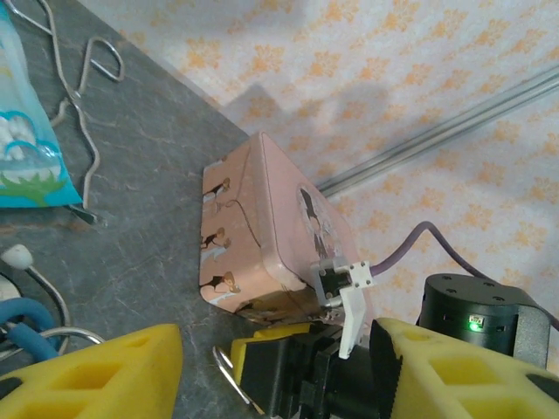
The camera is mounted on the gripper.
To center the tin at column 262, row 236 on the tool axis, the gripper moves 0.6 inches left and 3.1 inches down.
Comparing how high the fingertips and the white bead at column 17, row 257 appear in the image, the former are lower.
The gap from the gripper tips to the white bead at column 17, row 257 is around 6.5 inches.
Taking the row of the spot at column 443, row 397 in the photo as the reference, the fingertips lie above it.
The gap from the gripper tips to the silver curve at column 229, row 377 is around 9.1 inches.
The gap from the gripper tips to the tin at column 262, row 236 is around 8.2 inches.
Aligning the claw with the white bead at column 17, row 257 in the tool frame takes 5.5 inches left and 1.2 inches down.
